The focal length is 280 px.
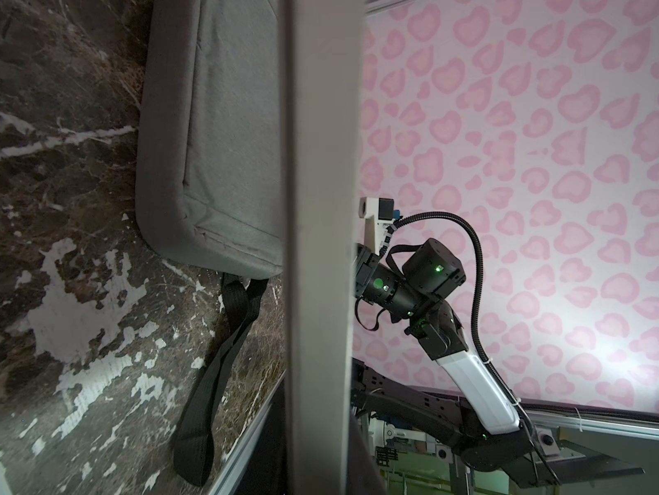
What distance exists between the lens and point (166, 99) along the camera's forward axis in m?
0.25

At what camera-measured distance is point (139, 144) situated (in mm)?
258

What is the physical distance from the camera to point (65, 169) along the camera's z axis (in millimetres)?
203

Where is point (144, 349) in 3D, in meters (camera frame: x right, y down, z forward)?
(-0.186, 0.096, 0.265)

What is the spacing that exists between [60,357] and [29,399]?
28 millimetres

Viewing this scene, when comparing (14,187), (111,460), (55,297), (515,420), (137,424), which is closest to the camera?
(14,187)

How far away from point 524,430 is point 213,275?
0.54 metres

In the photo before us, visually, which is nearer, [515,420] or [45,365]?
[45,365]

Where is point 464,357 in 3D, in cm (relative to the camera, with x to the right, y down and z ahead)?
(20.2, 15.6, 43.7)

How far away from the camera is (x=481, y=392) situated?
0.46 metres

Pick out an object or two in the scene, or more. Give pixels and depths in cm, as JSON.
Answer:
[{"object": "bag", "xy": [222, 128], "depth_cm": 30.2}]

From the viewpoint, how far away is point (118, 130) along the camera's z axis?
247 mm

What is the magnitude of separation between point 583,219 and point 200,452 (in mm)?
881

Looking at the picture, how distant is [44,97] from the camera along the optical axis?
0.19 meters

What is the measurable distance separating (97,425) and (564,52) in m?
0.98

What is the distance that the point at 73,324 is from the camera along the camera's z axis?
20.6 centimetres

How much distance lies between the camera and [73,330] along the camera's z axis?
206 mm

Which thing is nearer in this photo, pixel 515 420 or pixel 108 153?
pixel 108 153
